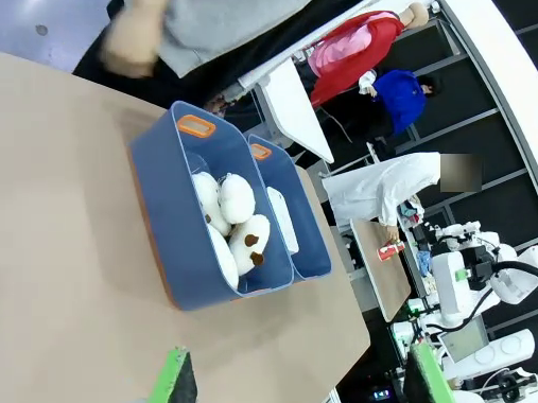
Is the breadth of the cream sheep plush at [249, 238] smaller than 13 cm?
yep
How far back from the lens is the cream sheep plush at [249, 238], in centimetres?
I'd say 54.7 cm.
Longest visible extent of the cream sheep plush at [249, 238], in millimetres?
90 mm or so.
